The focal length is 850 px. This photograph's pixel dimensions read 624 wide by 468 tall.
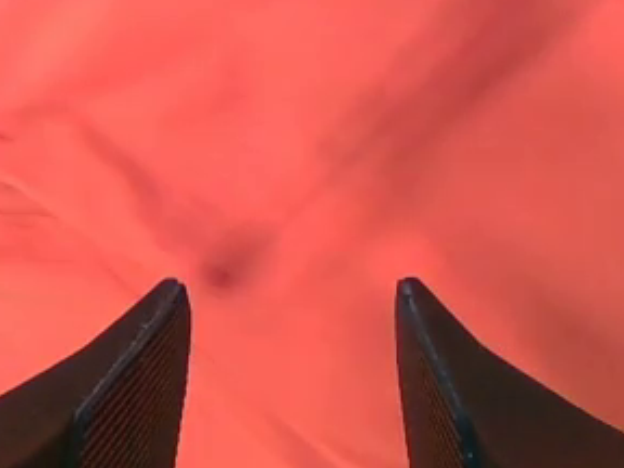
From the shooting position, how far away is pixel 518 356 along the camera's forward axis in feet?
0.698

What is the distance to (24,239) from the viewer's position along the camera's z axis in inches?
9.62

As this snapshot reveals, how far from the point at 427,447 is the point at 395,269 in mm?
111

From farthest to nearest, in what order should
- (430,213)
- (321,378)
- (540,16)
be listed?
(321,378) > (430,213) > (540,16)

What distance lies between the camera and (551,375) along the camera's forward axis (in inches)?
8.34

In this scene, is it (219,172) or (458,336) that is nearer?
(458,336)

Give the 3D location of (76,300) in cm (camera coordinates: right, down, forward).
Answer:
(-6.7, 1.9, 24.6)

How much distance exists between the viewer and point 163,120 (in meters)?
0.221

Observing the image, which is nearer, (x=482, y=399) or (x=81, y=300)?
(x=482, y=399)

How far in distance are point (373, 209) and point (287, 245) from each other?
2.6 centimetres

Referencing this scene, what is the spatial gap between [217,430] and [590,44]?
0.144 m

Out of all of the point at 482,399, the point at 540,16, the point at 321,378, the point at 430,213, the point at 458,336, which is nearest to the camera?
the point at 482,399

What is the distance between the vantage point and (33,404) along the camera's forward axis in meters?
0.093

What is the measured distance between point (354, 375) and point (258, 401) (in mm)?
29

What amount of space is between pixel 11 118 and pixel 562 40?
147 mm

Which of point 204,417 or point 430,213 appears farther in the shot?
point 204,417

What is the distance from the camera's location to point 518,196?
0.201m

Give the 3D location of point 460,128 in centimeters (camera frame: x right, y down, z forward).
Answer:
(3.5, -2.5, 20.0)

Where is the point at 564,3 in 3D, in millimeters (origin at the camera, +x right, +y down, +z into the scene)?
(56, -51, 185)

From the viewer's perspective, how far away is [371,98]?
0.669 feet

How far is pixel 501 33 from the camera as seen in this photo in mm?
191

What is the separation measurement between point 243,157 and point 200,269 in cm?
3.5

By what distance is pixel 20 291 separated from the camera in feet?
0.822
